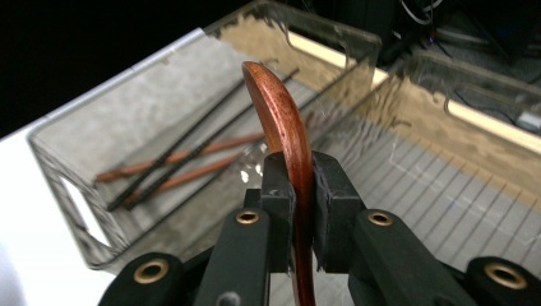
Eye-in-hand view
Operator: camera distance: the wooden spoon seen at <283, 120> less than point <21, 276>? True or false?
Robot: true
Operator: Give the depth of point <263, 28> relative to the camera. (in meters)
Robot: Its depth is about 0.327 meters.
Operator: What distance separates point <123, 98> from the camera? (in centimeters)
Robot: Around 26.0 centimeters.
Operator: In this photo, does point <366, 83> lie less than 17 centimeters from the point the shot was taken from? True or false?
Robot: false
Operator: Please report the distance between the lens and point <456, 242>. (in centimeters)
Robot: That's 19.4 centimeters.
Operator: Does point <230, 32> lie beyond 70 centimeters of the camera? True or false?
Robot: false
